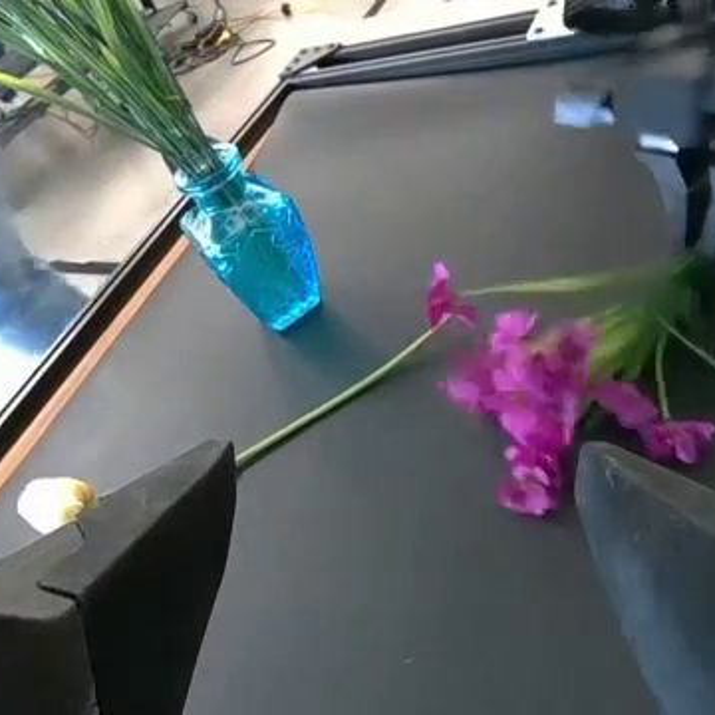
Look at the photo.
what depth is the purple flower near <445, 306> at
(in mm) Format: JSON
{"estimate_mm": 437}
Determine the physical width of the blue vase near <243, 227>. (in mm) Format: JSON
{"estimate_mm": 68}
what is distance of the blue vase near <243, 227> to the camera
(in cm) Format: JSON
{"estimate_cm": 42.4}
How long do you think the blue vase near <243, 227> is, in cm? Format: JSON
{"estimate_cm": 12.5}
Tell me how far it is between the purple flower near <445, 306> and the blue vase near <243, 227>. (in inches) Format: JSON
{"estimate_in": 5.7}
